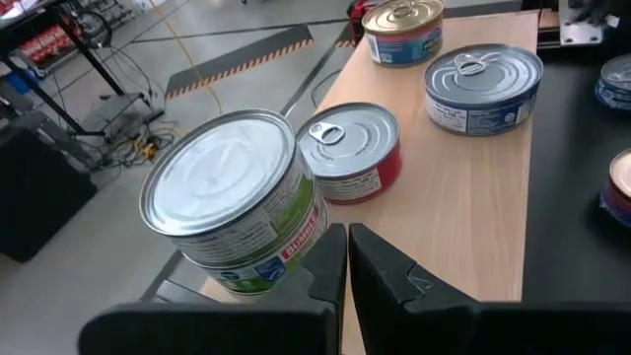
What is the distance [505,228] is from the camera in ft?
0.64

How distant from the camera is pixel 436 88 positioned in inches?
10.05

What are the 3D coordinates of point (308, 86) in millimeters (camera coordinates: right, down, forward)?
(-72, -659, 2235)

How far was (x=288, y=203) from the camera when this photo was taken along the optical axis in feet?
0.49

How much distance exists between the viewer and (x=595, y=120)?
1.327ft

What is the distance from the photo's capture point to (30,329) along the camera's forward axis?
151.6 centimetres

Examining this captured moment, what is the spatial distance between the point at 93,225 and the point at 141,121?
1037mm

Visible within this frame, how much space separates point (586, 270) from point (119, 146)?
283.2 cm

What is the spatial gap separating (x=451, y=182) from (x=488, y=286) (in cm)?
7.7

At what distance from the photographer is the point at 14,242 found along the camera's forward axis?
1.77 metres

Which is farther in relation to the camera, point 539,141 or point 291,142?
point 539,141

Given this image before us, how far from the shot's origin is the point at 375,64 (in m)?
0.36

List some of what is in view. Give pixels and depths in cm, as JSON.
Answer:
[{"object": "gold-topped can", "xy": [401, 30], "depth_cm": 31.3}, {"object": "blue can", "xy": [483, 89], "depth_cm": 23.8}]

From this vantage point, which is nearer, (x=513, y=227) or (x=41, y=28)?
(x=513, y=227)

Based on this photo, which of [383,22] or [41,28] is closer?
[383,22]

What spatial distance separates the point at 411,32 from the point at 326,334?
0.33 meters

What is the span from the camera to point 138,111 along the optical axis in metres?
2.75

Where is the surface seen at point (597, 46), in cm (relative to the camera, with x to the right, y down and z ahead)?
(42.2, -20.1, 47.6)
